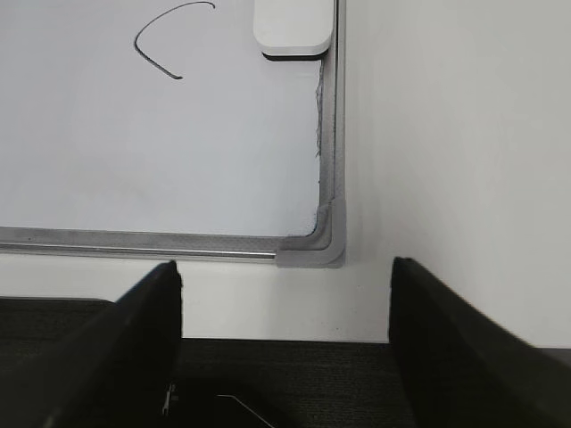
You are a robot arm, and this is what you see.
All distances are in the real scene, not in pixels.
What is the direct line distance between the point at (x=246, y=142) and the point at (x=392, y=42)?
0.149m
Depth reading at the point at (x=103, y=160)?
0.343m
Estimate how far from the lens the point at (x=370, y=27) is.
0.372m
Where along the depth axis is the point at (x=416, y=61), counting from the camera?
0.356m
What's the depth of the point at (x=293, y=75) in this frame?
0.351m
